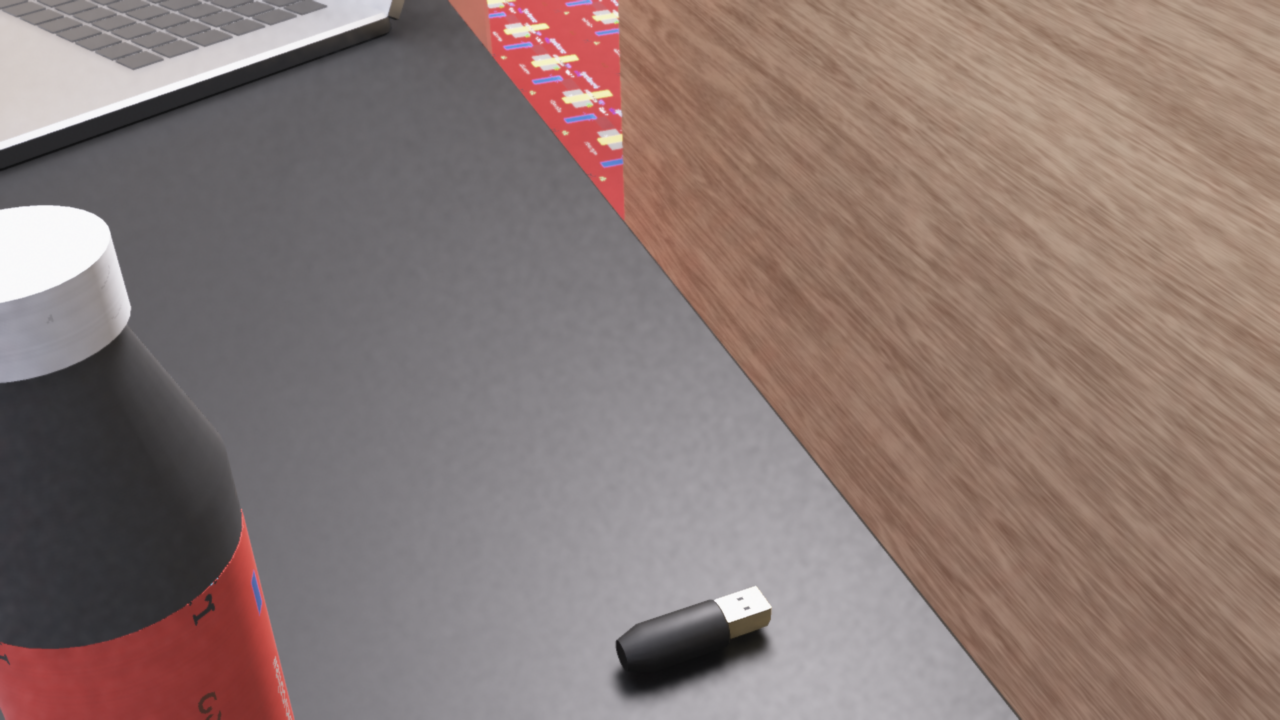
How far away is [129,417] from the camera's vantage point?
0.661ft

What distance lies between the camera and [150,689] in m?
0.216

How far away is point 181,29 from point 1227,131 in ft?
1.589

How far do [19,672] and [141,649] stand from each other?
0.065 feet

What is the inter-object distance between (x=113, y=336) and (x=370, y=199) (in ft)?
1.086

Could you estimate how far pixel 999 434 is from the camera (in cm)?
72.6

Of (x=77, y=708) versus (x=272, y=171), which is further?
(x=272, y=171)

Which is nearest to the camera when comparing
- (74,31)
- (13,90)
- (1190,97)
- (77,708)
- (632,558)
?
(77,708)

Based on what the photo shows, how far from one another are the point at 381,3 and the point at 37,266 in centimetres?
51.3

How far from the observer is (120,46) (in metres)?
0.633

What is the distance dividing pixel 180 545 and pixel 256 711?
4.5 cm

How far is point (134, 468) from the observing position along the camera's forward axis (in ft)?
0.662

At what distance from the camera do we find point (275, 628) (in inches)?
12.89

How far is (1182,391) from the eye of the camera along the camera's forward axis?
57.6cm

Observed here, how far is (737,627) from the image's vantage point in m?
0.316

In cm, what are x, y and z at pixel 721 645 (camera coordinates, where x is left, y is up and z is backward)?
(-2.0, -6.8, -31.4)

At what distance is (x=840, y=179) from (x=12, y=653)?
0.690 metres

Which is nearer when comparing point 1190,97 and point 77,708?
point 77,708

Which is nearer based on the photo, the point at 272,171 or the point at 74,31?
the point at 272,171

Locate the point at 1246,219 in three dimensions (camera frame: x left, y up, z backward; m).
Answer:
(-0.240, 0.056, -0.519)

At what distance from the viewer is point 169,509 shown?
206 mm

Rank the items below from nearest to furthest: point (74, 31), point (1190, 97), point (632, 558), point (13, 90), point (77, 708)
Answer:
1. point (77, 708)
2. point (632, 558)
3. point (1190, 97)
4. point (13, 90)
5. point (74, 31)

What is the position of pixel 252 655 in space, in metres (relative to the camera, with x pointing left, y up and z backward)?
(0.069, -0.053, -0.234)
